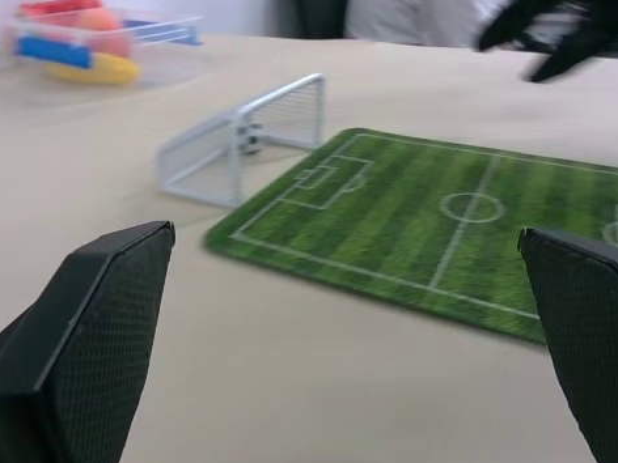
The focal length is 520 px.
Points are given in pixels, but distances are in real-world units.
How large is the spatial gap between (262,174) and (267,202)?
46 mm

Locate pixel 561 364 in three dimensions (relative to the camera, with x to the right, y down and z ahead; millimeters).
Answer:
(43, 23, 88)

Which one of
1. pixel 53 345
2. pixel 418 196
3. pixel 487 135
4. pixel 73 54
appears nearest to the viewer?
pixel 53 345

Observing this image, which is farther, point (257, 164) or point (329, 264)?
point (257, 164)

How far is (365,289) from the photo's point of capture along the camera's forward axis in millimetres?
236

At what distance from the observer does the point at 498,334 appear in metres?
0.210

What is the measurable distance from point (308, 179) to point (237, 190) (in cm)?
5.2

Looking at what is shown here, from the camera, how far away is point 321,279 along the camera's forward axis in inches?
9.62

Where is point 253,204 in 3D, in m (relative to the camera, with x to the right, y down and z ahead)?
(-0.033, -0.016, 0.310)

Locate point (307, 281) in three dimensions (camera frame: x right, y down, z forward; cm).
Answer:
(-0.1, 2.4, 24.6)

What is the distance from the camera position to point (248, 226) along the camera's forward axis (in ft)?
0.939

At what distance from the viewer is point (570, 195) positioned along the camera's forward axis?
314mm

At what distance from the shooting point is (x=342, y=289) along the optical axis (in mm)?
239

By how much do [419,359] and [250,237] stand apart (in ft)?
0.378

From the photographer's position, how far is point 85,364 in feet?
0.213

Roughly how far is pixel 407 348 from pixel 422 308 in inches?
0.95

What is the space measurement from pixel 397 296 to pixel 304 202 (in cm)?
10.2

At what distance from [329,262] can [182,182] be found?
5.52 inches

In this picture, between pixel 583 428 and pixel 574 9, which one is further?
pixel 574 9

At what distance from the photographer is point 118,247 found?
0.080 metres

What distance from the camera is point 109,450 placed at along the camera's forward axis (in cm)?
7.2

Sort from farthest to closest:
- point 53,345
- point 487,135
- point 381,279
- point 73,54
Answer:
point 73,54
point 487,135
point 381,279
point 53,345

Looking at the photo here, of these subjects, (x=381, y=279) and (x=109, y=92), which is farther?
(x=109, y=92)
